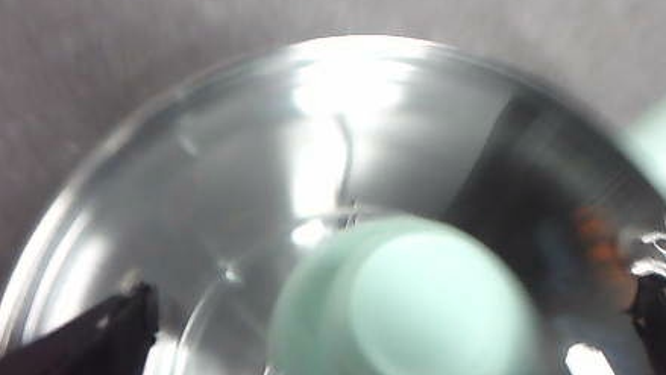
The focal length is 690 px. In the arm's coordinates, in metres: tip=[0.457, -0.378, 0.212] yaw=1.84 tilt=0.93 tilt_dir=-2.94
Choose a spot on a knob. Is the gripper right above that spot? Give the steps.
Knob: pixel (404, 356)
Spot straight below the gripper: (403, 301)
Error right in the picture ≈ -0.001 m
Error up in the picture ≈ -0.012 m
Picture right, in the arm's axes = (cos(yaw), sin(yaw)) = (cos(1.84), sin(1.84)) = (-0.266, 0.964)
Picture up, in the arm's axes = (-sin(yaw), cos(yaw)) = (-0.964, -0.266)
Move = error right × picture right + error up × picture up = -0.001 × (-0.266, 0.964) + (-0.012) × (-0.964, -0.266) = (0.012, 0.002) m
New position = tip + move = (0.457, -0.378) + (0.012, 0.002) = (0.469, -0.376) m
Distance to move = √(0.012² + 0.002²) = 0.012 m
Lined up (within 0.02 m)? 0.012 < 0.02, so yes
